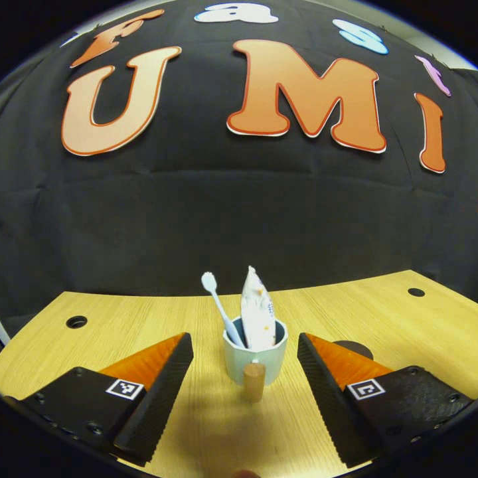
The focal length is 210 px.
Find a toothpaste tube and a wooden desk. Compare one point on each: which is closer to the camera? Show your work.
Toothpaste tube: at (257, 314), depth ≈ 22.2 cm
Wooden desk: at (136, 318), depth ≈ 40.7 cm
Compare the depths: 22.2 < 40.7
Answer: toothpaste tube
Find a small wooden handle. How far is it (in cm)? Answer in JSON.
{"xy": [253, 381], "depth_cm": 17.4}
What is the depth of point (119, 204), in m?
0.401
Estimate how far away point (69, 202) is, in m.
0.382
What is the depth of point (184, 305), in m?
0.478
